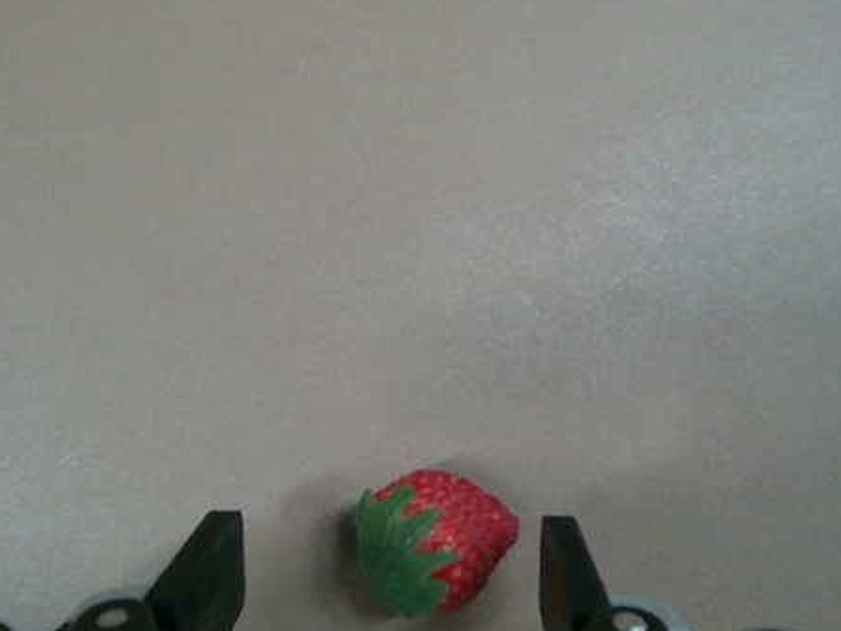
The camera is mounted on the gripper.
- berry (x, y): (435, 541)
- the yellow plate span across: can't see any yellow plate
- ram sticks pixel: no ram sticks in view
